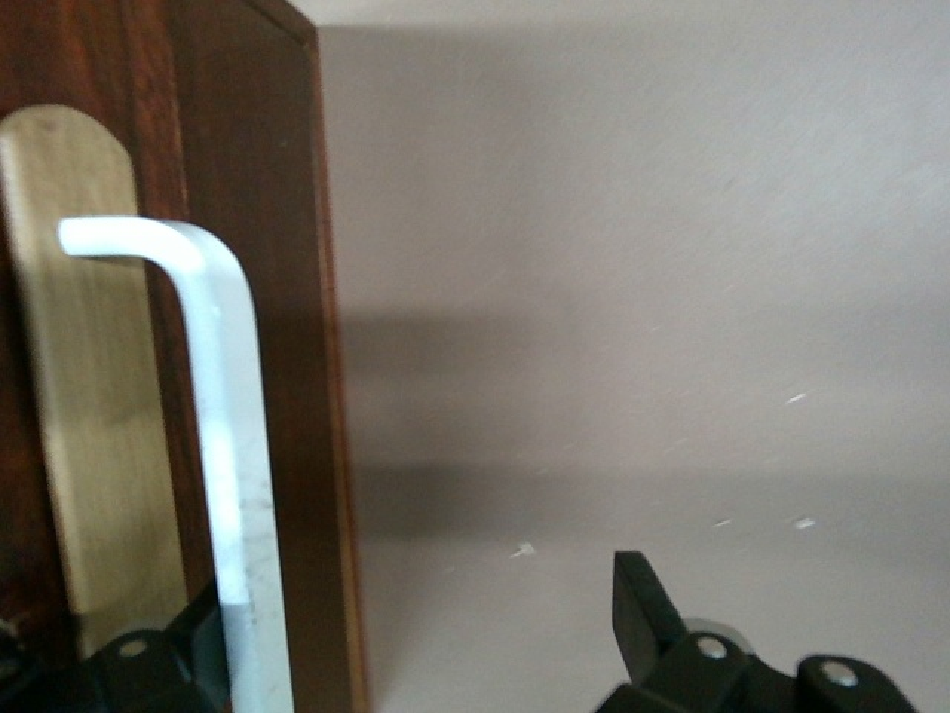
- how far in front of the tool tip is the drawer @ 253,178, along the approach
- 4.3 centimetres
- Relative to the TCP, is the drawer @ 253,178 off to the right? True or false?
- False
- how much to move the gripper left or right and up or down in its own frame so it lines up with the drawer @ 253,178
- 6.7 centimetres to the left and 12.2 centimetres up
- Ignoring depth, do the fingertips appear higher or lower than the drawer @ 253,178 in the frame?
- Lower
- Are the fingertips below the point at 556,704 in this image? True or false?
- False
